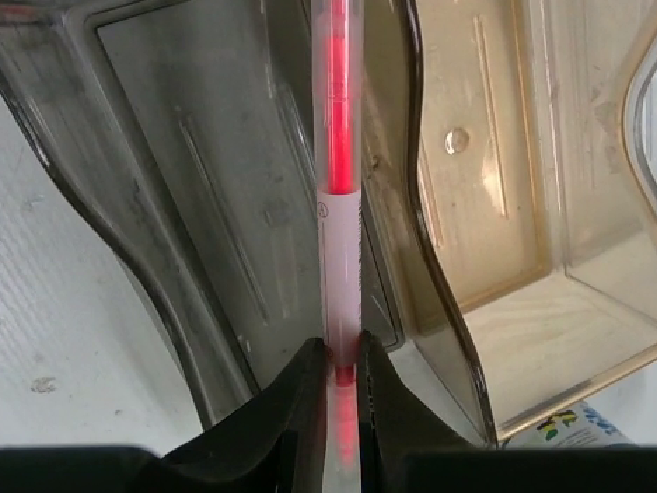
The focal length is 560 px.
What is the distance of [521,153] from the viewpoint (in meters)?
0.214

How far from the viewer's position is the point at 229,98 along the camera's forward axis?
0.174 metres

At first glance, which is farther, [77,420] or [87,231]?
[77,420]

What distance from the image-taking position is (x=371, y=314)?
0.714 feet

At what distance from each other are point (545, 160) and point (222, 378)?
0.491 feet

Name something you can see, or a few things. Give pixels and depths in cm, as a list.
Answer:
- red pen (336,107): 10.8 cm

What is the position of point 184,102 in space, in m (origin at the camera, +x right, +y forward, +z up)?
(-0.043, 0.171, 0.043)

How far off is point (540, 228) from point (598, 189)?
3.9 centimetres

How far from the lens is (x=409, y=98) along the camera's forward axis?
5.02 inches

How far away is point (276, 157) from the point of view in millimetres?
185

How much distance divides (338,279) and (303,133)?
76mm

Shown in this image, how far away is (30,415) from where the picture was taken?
0.192m

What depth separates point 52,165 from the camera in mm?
110

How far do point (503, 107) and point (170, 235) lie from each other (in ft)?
0.420

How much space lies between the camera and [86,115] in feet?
0.538

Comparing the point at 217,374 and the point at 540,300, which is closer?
the point at 217,374

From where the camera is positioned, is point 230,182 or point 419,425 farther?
point 230,182

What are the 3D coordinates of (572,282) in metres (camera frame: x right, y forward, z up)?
(0.104, 0.229, -0.015)
